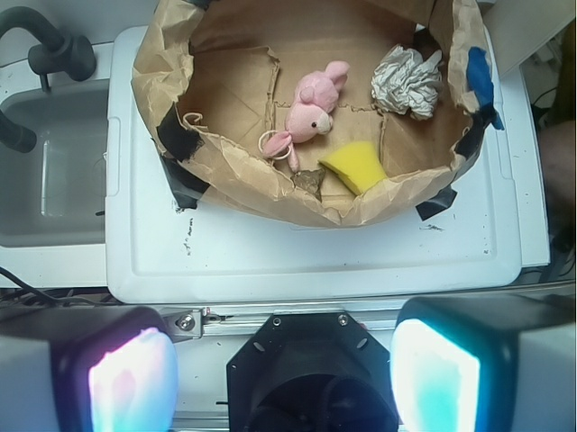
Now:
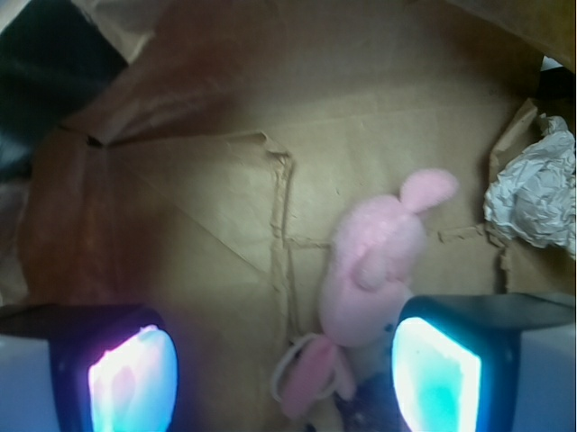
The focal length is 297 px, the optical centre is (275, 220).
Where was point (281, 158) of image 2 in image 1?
[275, 62]
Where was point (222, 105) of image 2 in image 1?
[250, 39]
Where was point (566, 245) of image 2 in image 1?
[409, 105]
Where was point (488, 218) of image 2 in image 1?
[373, 96]
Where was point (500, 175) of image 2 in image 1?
[375, 71]
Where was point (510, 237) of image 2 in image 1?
[387, 109]
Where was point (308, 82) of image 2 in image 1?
[292, 32]
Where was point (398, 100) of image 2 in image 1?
[337, 45]
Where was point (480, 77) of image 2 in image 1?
[380, 37]
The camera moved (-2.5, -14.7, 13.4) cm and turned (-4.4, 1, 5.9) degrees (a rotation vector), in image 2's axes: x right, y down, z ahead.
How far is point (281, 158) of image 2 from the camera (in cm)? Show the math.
Match in image 1: (275, 62)
Lens distortion: small
With the camera's turn undone = (275, 62) rotated by (4.4, -1, -5.9) degrees = (251, 33)
Shift in y = 33 - 158 = -125 px
Pixels from centre = 33 - 220 = -187 px
Depth = (focal length * move down - pixels from centre * move ahead) / shift = (297 * (-14.7) - (-187) * 13.4) / (-125) = (-4365.9 - (-2505.8)) / (-125) = -1860.1 / (-125) = 14.9 cm
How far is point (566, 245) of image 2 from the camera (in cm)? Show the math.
Match in image 1: (409, 105)
Lens distortion: too large to triangulate
Estimated depth ≈ 11.5 cm
